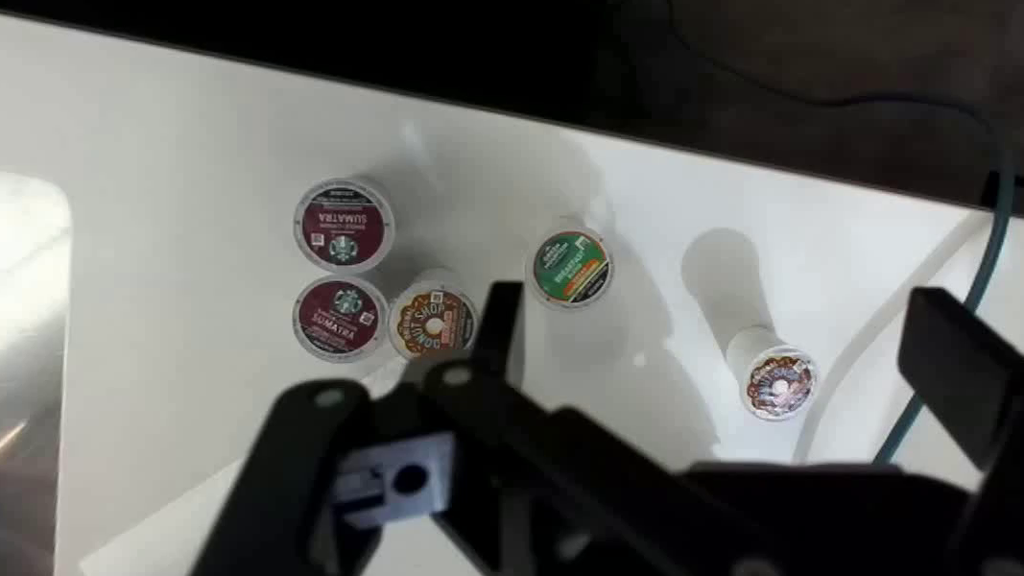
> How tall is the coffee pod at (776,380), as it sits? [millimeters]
47 millimetres
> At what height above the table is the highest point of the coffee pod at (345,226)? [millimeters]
46 millimetres
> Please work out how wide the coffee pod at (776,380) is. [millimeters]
46 millimetres
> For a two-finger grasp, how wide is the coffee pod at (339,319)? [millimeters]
47 millimetres
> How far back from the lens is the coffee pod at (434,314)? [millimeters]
376 millimetres
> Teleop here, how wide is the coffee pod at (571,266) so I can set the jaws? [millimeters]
47 millimetres
